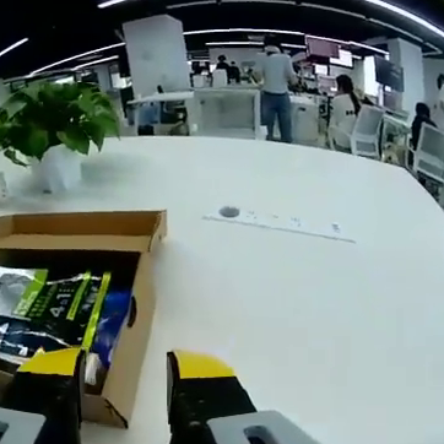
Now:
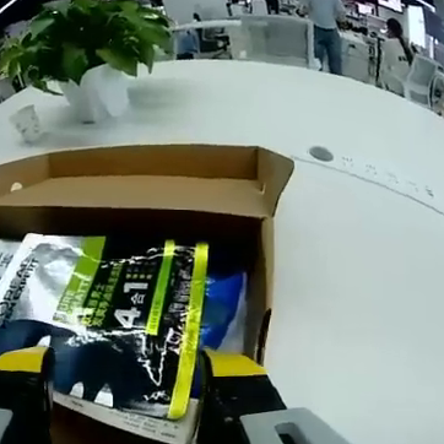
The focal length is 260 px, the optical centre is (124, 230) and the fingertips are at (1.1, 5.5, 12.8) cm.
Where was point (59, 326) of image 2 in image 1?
[14, 319]
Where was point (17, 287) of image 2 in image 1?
out of view
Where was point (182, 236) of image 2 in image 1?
[95, 267]
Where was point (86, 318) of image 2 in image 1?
[31, 313]
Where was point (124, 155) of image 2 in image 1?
[69, 218]
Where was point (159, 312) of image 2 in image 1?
[75, 308]
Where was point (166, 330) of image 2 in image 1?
[79, 318]
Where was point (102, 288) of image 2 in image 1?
[43, 298]
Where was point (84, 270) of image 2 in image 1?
[33, 288]
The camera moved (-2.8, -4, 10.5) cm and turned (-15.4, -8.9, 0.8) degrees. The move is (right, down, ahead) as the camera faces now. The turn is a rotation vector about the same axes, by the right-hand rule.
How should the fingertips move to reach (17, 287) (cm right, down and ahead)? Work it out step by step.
In image 1: out of view, so can't triangulate
Estimated depth ≈ 18.8 cm
Right of the camera ≈ -8.4 cm
Down from the camera ≈ 4.4 cm
From the fingertips = (right, down, depth) − fingertips = (-8.4, 4.4, 18.8) − (1.1, 5.5, 12.8) = (-9.5, -1.1, 6.0) cm
Between the fingers? no
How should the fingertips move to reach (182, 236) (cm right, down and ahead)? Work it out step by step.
In image 1: (95, 267)
Lens distortion: small
Without the rotation = (95, 267) rotated by (15.4, 8.9, -0.8) degrees = (136, 197)
Disparity in x = 136 − 182 = -46 px
Pixels from centre = 136 − 124 = 12 px
Depth = (focal length × move right − pixels from centre × move ahead) / disparity = (260 × (-2.8) − 12 × 10.5) / (-46) = (-728 − 126) / (-46) = -854 / (-46) = 18.6 cm
Right of the camera = (x − centre x) × depth / focal length = (182 − 124) × 18.6 / 260 = 4.1 cm
Down from the camera = (y − centre y) × depth / focal length = (236 − 230) × 18.6 / 260 = 0.4 cm
From the fingertips = (right, down, depth) − fingertips = (4.1, 0.4, 18.6) − (1.1, 5.5, 12.8) = (3.0, -5.1, 5.8) cm
Between the fingers? no
